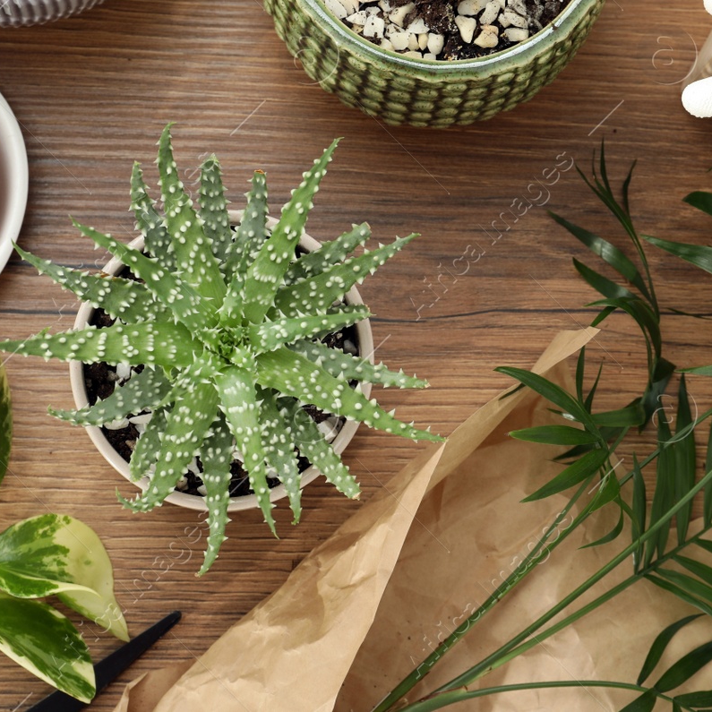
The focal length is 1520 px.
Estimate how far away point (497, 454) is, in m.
0.60
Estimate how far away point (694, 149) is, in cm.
66.3
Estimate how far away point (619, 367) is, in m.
0.66
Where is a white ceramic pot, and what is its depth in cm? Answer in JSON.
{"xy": [199, 501], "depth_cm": 59.0}
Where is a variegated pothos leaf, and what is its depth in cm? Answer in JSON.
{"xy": [55, 568], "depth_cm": 58.6}
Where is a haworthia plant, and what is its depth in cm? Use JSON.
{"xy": [225, 338], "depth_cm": 50.6}
